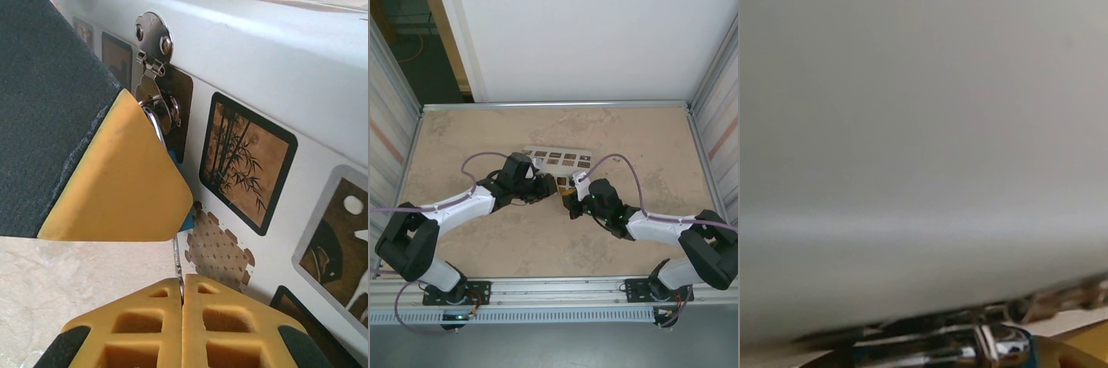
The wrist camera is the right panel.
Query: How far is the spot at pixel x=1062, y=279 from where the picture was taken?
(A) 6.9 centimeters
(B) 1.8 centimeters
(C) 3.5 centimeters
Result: A
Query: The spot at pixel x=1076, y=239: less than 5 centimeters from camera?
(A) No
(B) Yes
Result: A
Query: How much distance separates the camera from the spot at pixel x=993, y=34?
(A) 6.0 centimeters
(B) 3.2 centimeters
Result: A
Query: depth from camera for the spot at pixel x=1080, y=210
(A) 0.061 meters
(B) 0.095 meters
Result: A
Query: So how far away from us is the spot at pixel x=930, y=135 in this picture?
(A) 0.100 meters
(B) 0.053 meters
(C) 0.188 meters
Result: B
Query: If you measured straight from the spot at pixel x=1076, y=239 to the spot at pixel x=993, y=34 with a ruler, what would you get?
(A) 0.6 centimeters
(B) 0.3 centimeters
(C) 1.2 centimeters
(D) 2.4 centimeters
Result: D
